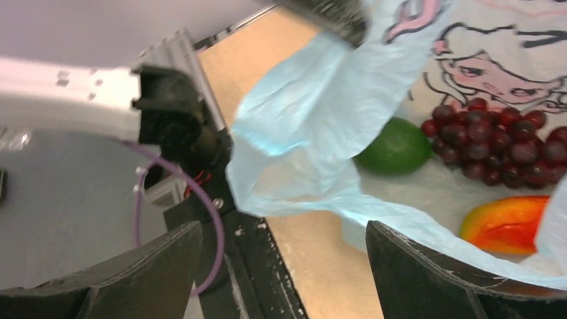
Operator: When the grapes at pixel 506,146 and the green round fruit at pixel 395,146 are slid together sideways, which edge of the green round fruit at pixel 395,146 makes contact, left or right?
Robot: Right.
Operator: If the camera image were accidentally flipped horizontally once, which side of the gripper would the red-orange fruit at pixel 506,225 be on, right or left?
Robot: Left.
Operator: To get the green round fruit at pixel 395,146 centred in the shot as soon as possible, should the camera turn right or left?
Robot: Right.
